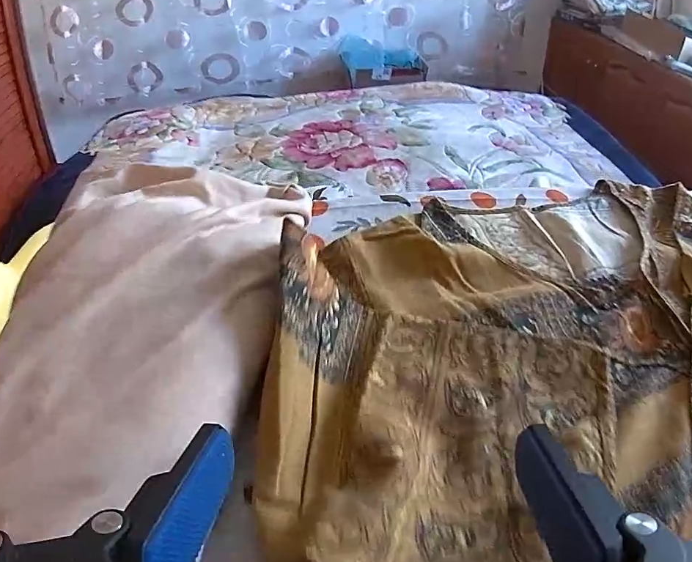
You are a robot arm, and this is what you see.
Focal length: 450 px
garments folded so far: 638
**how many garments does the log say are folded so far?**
The log says 638 garments have been folded so far.

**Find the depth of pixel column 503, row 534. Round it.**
6 in

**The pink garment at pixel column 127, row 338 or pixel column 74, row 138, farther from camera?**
pixel column 74, row 138

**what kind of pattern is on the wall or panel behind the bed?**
circles and rings

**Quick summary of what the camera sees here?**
Gripper jaws are over a bed with a floral cover, with a plain pale pink cloth and a brownish-gold patterned garment laid out on it.

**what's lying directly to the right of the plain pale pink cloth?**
a brownish-gold garment

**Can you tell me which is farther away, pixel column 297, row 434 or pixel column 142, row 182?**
pixel column 142, row 182

